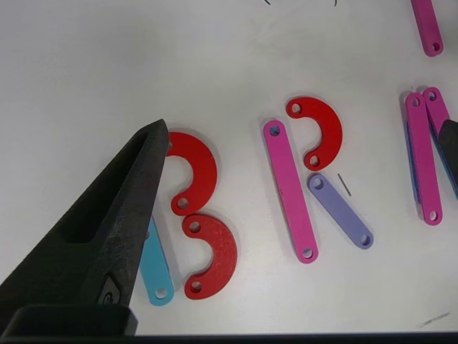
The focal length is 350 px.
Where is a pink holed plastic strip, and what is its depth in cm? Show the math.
Position in the image: (415, 107)
Edge pixels: (413, 93), (433, 225)
Size in the image = √((433 - 413)² + (225 - 93)²) = 134 px
Actual size ≈ 13.1 cm
Distance from the camera = focal length · actual size / size in the image = 350 · 13.1 / 134 = 34.2 cm
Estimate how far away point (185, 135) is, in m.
0.29
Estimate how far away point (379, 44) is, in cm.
34.5
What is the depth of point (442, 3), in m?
0.36
